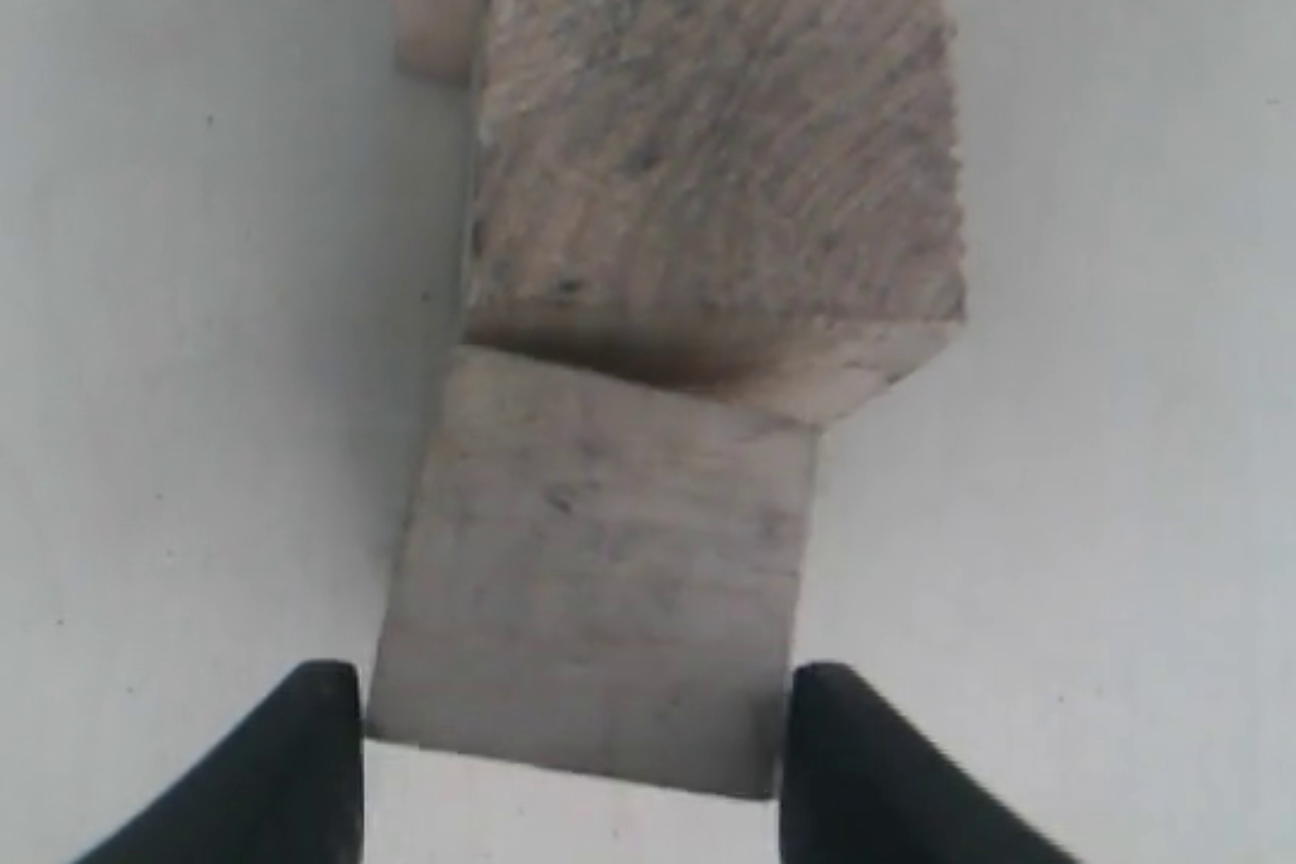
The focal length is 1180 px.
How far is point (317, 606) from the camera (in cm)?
15.0
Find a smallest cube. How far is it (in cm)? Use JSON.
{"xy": [597, 613], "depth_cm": 11.0}
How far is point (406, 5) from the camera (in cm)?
14.8
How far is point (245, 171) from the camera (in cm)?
16.3
